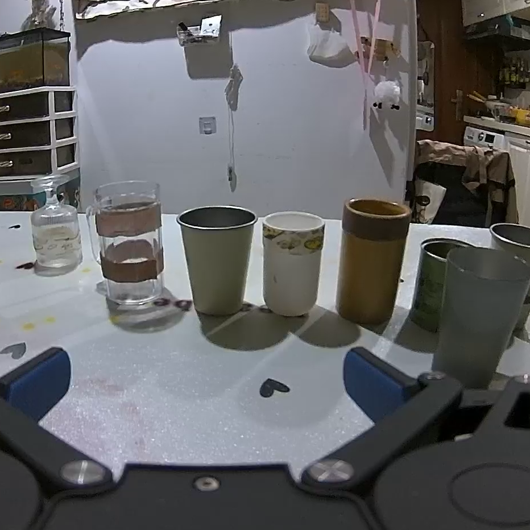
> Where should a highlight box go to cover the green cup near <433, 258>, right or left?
right
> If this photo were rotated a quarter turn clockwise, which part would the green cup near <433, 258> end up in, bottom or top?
bottom
